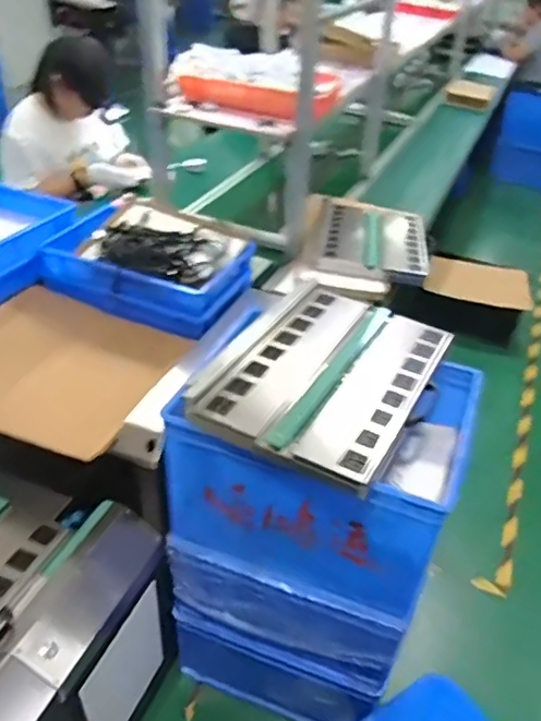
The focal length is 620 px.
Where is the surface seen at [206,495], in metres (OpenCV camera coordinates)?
(-0.119, 0.257, 1.177)

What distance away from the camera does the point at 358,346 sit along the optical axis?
49.42 inches

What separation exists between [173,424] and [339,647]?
598 mm

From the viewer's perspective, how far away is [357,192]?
2.661 meters

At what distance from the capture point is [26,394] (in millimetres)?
1330

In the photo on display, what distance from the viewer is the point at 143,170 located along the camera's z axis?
2.225m

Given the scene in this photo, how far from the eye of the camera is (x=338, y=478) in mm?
943

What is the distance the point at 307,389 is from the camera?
1.142 meters

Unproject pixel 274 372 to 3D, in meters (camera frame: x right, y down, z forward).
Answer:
(0.009, 0.023, 1.147)

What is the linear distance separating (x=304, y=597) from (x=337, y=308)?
60.3 cm

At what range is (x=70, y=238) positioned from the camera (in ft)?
5.163

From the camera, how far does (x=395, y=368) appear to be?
46.13 inches

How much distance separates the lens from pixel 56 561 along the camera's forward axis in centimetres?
119.1

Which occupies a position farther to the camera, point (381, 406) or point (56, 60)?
point (56, 60)

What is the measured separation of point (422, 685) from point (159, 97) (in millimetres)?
1641

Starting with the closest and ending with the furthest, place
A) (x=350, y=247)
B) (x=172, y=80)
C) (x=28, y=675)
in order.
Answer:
(x=28, y=675)
(x=172, y=80)
(x=350, y=247)

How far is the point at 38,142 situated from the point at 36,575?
1.467m

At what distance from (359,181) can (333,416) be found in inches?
69.48

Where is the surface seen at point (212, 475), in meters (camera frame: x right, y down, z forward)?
(-0.105, 0.211, 1.138)

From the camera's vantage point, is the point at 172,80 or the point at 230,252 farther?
the point at 172,80

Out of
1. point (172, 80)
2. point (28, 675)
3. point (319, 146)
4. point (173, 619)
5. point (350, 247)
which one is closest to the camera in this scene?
point (28, 675)

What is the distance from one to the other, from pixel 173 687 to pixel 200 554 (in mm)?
504
